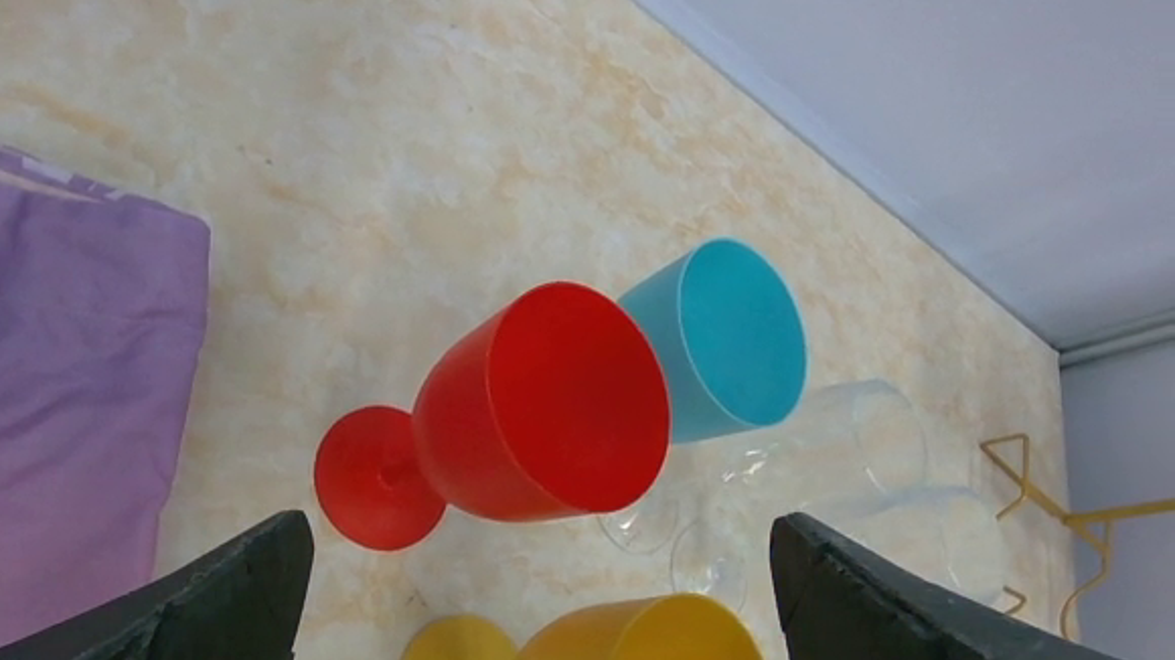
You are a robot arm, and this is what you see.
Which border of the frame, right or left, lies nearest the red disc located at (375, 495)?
Left
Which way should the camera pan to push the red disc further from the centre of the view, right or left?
Right
